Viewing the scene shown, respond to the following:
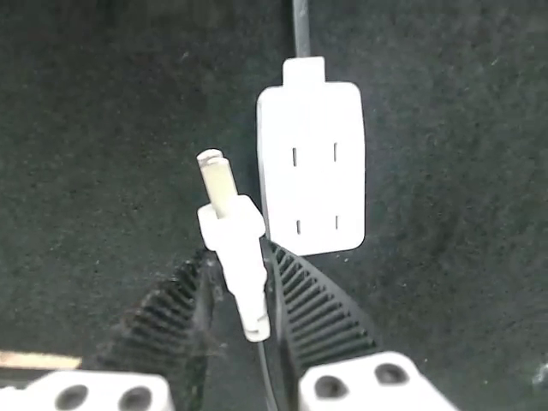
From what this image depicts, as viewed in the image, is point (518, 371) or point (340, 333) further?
point (518, 371)

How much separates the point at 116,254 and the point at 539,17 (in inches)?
6.20

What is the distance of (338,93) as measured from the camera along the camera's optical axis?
0.117m

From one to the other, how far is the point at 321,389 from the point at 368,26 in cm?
10.0

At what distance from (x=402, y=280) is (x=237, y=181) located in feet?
0.239

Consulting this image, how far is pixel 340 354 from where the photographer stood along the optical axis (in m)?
0.083

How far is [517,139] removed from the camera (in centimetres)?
13.4

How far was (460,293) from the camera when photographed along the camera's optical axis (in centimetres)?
15.1

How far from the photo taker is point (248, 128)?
0.406 feet

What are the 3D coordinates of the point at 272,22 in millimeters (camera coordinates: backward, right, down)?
(-115, 1, -52)

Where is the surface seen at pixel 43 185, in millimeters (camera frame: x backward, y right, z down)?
(-123, -71, -5)

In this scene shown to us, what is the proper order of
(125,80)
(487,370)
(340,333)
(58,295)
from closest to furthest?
(340,333)
(125,80)
(58,295)
(487,370)

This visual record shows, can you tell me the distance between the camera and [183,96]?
0.119 m

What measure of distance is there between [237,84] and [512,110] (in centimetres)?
9.2

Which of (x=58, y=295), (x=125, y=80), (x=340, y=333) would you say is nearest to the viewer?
(x=340, y=333)

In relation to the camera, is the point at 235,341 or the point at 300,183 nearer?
the point at 300,183

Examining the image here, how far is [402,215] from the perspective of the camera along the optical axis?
0.138 m

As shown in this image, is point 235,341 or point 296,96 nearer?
point 296,96

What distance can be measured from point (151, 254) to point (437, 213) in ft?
0.334

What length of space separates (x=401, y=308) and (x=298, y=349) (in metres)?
0.081

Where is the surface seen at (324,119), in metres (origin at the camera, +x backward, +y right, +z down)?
(-0.118, 0.017, -0.024)

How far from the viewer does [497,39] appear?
122 millimetres

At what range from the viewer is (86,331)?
142mm
